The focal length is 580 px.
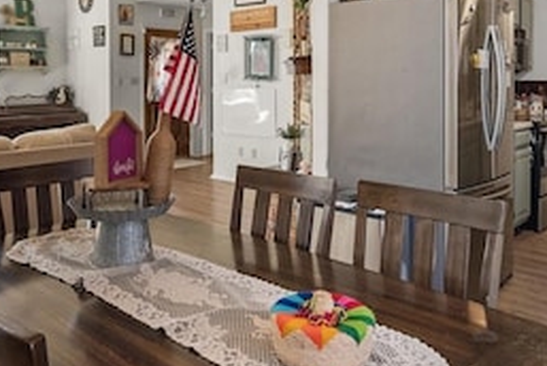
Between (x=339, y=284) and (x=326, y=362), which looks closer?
(x=326, y=362)

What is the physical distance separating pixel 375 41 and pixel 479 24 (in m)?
0.62

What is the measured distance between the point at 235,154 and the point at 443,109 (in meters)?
3.43

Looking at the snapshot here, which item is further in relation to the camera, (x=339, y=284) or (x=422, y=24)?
(x=422, y=24)

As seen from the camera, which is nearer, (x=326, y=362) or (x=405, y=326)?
(x=326, y=362)

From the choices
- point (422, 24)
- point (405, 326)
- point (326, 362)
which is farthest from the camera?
point (422, 24)

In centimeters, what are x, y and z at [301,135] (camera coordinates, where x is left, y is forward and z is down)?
(-21, 481, -42)

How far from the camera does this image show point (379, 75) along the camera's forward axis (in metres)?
3.71

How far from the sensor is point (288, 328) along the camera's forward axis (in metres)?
1.14

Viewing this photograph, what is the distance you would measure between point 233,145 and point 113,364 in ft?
17.9

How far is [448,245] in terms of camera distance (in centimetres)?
165

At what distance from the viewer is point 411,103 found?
11.7 ft

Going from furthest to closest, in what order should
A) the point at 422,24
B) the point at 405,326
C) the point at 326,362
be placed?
the point at 422,24
the point at 405,326
the point at 326,362

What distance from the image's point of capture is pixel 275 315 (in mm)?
1193

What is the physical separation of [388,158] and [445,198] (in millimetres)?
2092

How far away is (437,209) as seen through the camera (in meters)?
1.69

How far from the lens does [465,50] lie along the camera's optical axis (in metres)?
3.49

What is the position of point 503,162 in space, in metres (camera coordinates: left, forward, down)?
(-1.49, 4.06, -0.17)

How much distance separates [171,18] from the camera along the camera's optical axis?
8.08 m

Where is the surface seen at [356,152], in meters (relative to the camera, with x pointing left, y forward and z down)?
(-0.52, 3.91, -0.23)

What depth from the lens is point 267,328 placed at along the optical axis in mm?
1320

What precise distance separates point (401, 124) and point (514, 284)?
121 centimetres

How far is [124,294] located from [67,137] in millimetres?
3088
